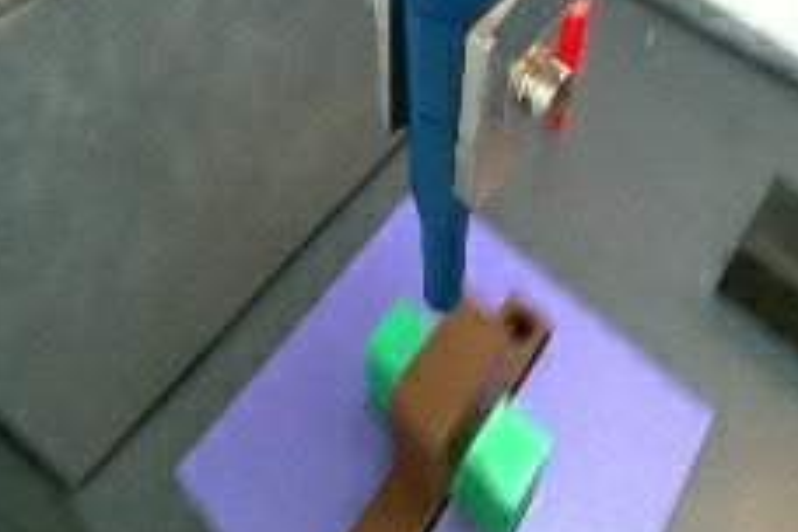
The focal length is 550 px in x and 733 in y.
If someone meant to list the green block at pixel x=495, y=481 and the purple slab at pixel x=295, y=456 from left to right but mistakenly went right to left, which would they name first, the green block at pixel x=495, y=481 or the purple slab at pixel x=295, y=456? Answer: the green block
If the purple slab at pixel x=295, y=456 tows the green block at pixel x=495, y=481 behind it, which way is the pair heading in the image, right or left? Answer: left
